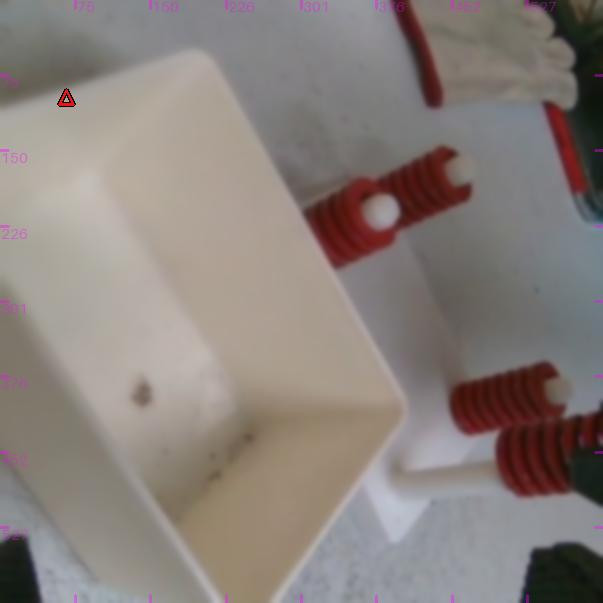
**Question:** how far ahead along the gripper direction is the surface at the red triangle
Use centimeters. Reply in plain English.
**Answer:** Measured along the approach axis, the fingertips are short of the surface at the red triangle by 11.1 cm.

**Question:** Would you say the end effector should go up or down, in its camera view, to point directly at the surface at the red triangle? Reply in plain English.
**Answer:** In the wrist camera image, pointing straight at the surface at the red triangle requires the gripper to move up.

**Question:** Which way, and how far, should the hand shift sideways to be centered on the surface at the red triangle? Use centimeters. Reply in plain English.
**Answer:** The arm's lateral step to align the jaws with the surface at the red triangle is 5.8 cm to the left.

